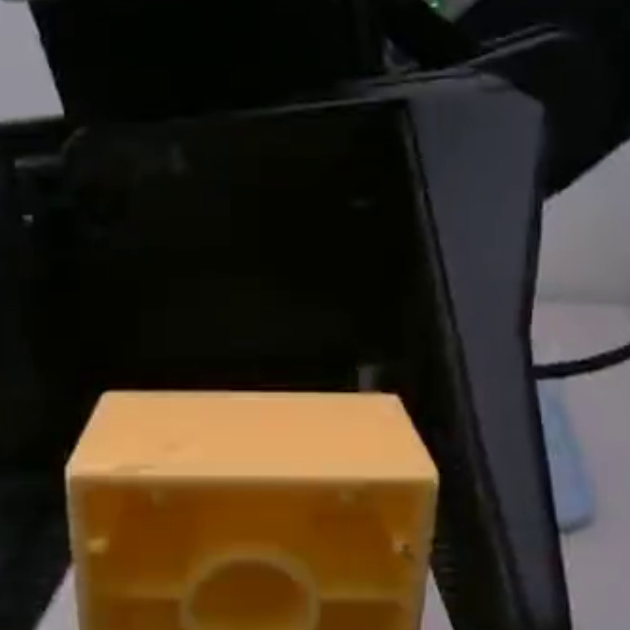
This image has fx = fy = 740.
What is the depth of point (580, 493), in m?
0.565
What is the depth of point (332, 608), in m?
0.068
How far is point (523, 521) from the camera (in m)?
0.076
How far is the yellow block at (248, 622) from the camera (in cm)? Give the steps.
Physical size ≈ 3.1 cm
Opposite edges: (82, 622), (417, 622)
Apparent size = 417 − 82 = 335 px
Depth = focal length × physical size / apparent size = 740 × 3.1 / 335 = 6.8 cm
